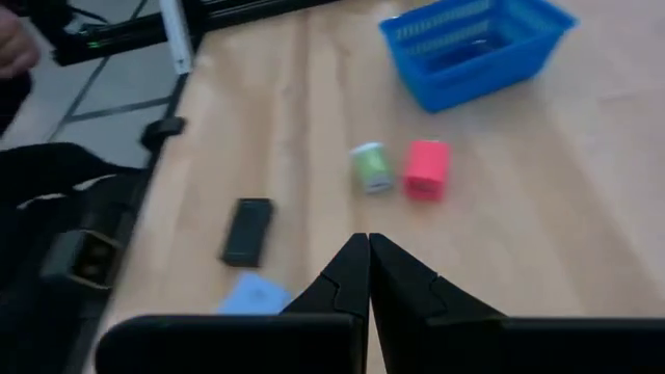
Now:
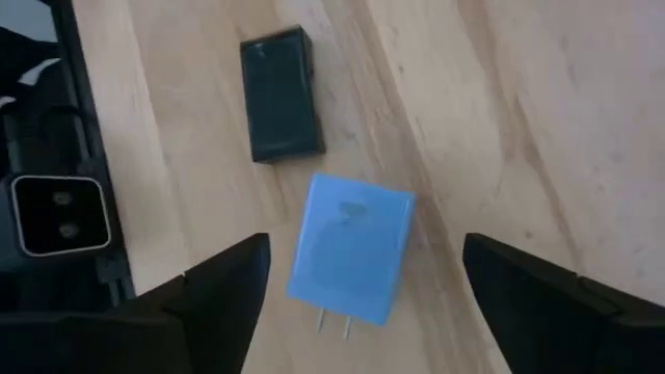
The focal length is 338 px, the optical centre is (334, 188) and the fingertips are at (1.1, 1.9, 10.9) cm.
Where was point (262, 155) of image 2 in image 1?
[226, 256]
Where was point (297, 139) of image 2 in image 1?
[249, 253]
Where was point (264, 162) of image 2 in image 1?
[225, 262]
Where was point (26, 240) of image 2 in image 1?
[70, 265]
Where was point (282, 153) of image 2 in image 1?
[237, 258]
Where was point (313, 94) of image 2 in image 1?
[265, 232]
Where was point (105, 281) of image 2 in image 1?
[85, 316]
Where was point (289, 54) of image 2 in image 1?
[261, 210]
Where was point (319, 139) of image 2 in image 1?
[257, 256]
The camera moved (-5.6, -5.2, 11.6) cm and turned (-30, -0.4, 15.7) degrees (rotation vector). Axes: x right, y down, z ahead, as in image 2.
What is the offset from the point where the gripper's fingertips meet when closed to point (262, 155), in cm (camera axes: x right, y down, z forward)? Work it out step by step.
Match in image 1: (226, 256)
Lens distortion: small
Corrected for the turn = (226, 256) rotated by (30, 0.4, -15.7) degrees = (225, 104)
Parallax in y = 104 - 155 = -51 px
Pixels from centre = 104 - 188 = -84 px
Depth = (focal length * move down - pixels from centre * move ahead) / parallax = (338 * (-5.2) - (-84) * 11.6) / (-51) = (-1757.6 - (-974.4)) / (-51) = -783.2 / (-51) = 15.4 cm
Right of the camera = (x - centre x) * depth / focal length = (262 - 334) * 15.4 / 338 = -3.3 cm
Down from the camera = (y - centre y) * depth / focal length = (155 - 188) * 15.4 / 338 = -1.5 cm
From the fingertips = (right, down, depth) - fingertips = (-3.3, -1.5, 15.4) - (1.1, 1.9, 10.9) = (-4.4, -3.4, 4.5) cm
Between the fingers? no
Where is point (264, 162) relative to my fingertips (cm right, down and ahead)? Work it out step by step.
Match in image 1: (225, 262)
Lens distortion: small
Corrected for the turn = (225, 262) rotated by (30, 0.4, -15.7) degrees = (227, 110)
Parallax in y = 110 - 162 = -52 px
Pixels from centre = 110 - 188 = -78 px
Depth = (focal length * move down - pixels from centre * move ahead) / parallax = (338 * (-5.2) - (-78) * 11.6) / (-52) = (-1757.6 - (-904.8)) / (-52) = -852.8 / (-52) = 16.4 cm
Right of the camera = (x - centre x) * depth / focal length = (264 - 334) * 16.4 / 338 = -3.4 cm
Down from the camera = (y - centre y) * depth / focal length = (162 - 188) * 16.4 / 338 = -1.3 cm
From the fingertips = (right, down, depth) - fingertips = (-3.4, -1.3, 16.4) - (1.1, 1.9, 10.9) = (-4.5, -3.2, 5.5) cm
Between the fingers? no
